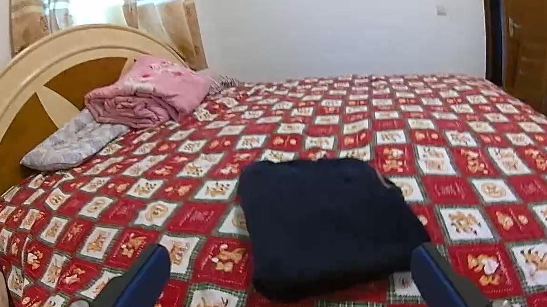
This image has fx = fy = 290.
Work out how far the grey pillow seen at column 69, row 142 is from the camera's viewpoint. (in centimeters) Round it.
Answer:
93
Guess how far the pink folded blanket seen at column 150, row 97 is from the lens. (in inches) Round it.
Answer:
44
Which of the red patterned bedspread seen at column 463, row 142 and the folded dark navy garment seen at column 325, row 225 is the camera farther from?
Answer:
red patterned bedspread
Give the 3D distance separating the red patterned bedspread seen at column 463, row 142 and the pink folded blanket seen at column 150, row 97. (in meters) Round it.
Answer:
1.16
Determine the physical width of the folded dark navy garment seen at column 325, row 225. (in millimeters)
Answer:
208
